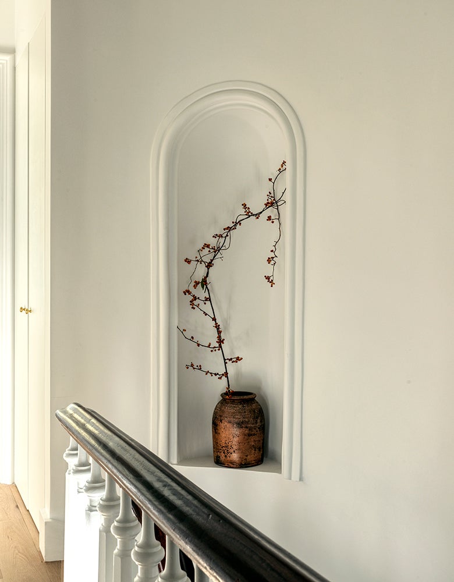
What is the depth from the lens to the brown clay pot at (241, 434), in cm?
301.2
